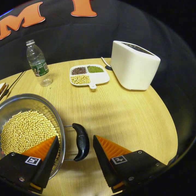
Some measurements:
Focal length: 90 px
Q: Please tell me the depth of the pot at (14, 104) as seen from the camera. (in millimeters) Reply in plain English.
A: The distance between the camera and the pot at (14, 104) comes out to 167 millimetres.
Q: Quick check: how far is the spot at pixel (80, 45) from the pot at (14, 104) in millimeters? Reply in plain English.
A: The distance separating the spot at pixel (80, 45) and the pot at (14, 104) is roughly 508 millimetres.
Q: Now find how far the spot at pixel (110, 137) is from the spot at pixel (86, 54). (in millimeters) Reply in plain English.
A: In the real scene, the spot at pixel (86, 54) and the spot at pixel (110, 137) are separated by 548 millimetres, point to point.
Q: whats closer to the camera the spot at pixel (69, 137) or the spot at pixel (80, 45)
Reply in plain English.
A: Between the spot at pixel (69, 137) and the spot at pixel (80, 45), the one that comes first in depth is the spot at pixel (69, 137).
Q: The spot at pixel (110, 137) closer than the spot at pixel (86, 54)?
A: yes
